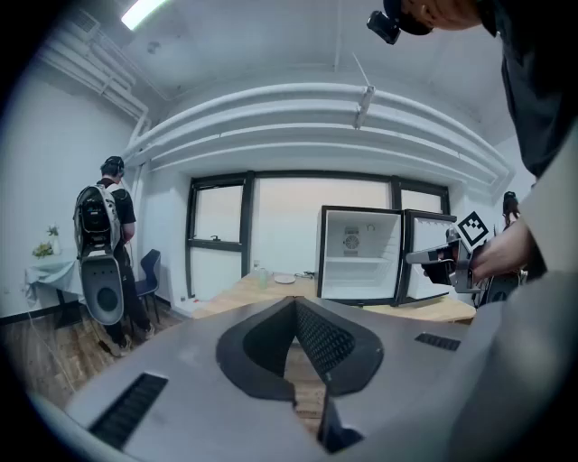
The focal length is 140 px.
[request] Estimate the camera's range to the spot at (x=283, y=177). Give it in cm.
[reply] 148.9
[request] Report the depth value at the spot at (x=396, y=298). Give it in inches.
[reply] 21.3
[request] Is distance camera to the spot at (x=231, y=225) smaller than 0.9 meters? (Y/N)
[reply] N.
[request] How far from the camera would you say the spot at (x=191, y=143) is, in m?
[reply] 1.050
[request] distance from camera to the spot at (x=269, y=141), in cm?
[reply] 114.7
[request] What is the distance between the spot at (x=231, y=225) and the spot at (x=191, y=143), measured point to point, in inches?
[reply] 38.7
